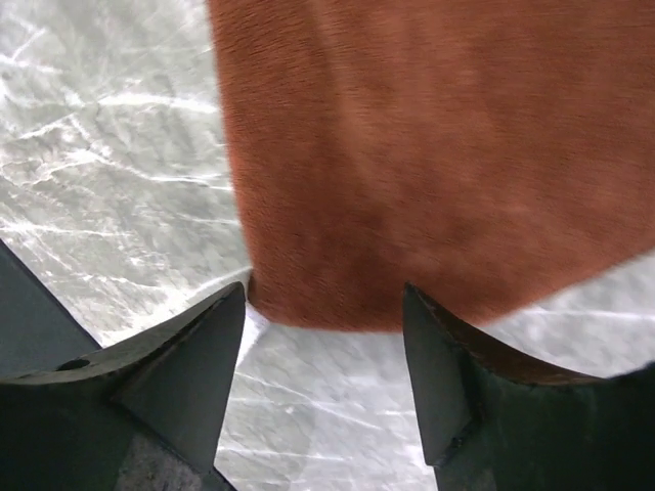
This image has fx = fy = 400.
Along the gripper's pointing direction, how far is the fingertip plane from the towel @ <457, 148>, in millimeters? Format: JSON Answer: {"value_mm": 28}
